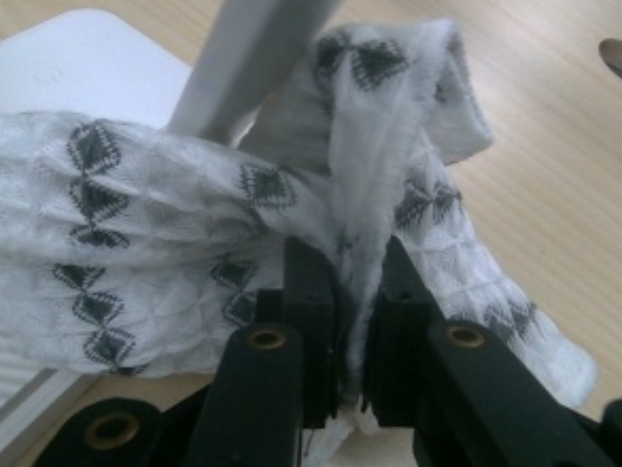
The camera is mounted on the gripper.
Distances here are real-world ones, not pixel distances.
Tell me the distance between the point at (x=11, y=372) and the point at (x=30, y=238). approximately 56 millimetres
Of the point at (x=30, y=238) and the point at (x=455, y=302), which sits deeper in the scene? the point at (x=455, y=302)
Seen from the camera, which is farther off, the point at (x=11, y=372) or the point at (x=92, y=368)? the point at (x=11, y=372)
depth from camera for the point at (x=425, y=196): approximately 93 millimetres
